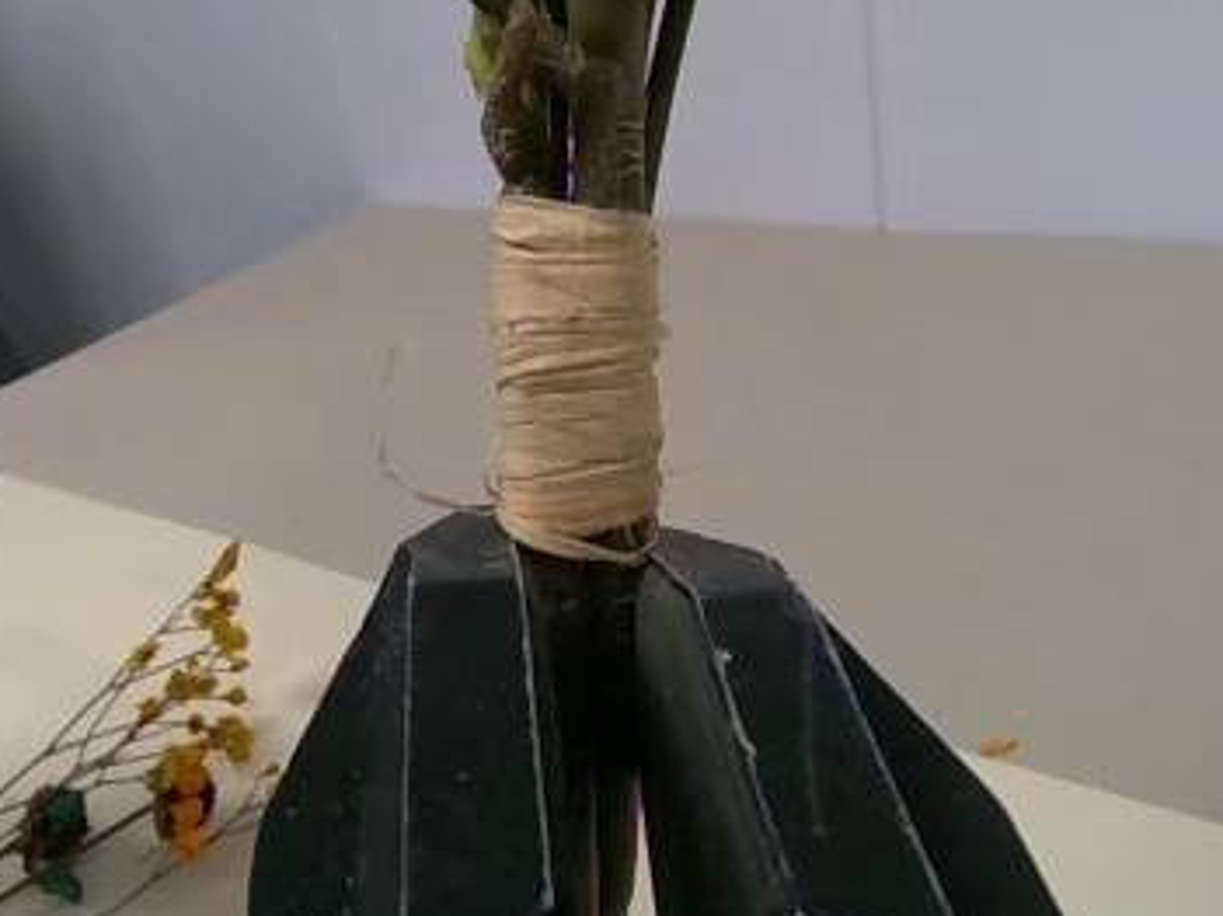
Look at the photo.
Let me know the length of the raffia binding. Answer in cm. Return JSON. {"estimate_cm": 2.3}
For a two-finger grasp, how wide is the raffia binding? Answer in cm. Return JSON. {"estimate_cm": 1.0}
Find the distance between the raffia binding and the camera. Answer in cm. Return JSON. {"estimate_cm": 8.9}
